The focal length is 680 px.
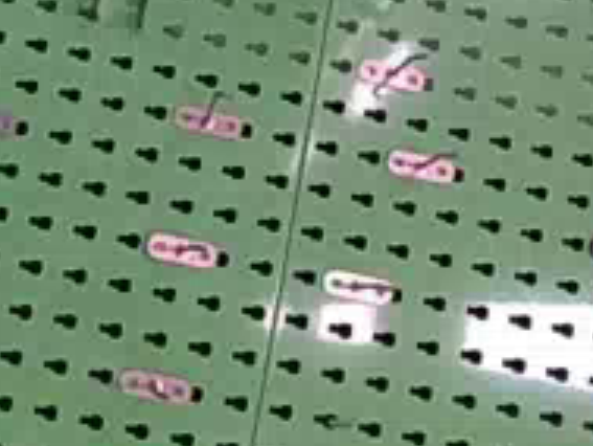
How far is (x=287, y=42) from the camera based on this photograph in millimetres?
797

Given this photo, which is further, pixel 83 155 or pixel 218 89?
pixel 218 89

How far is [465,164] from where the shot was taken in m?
0.831

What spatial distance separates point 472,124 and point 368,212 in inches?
6.39

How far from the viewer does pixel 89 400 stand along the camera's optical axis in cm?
69.6

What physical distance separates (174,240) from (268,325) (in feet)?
0.454

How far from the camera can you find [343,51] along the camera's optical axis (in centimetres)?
81.2

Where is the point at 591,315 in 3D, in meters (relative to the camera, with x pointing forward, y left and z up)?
(0.846, -0.322, -0.104)

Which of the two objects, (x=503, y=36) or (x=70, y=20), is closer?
(x=70, y=20)

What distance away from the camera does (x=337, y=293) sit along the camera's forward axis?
2.547 ft

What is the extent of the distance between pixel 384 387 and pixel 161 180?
0.337 m

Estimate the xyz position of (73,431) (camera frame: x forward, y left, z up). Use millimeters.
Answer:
(688, 234, -223)

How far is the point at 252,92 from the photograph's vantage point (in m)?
0.802

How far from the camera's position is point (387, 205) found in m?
0.803

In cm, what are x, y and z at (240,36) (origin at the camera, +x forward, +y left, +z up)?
(78.4, 6.6, 21.5)

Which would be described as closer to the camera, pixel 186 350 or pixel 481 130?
pixel 186 350

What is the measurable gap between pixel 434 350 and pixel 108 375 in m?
0.365

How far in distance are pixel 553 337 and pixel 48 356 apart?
1.840 feet

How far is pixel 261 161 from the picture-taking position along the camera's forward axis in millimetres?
773

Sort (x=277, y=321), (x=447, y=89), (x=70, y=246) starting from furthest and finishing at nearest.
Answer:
1. (x=447, y=89)
2. (x=277, y=321)
3. (x=70, y=246)

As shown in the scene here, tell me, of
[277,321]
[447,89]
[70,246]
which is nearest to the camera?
[70,246]

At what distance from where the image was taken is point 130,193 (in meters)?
0.742

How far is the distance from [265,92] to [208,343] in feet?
0.957
